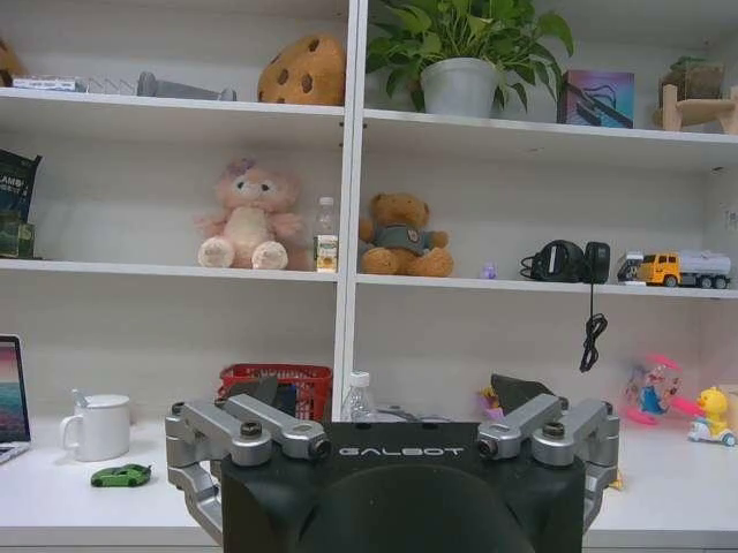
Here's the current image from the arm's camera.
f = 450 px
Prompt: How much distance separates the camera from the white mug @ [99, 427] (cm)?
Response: 76.9

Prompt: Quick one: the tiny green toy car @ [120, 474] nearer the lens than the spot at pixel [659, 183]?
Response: yep

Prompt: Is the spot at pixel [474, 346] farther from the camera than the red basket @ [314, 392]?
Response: yep

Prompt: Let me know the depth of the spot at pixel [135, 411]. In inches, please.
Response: 41.7

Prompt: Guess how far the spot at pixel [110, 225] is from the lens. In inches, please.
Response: 44.6

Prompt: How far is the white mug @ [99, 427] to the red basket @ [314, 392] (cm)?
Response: 40.4

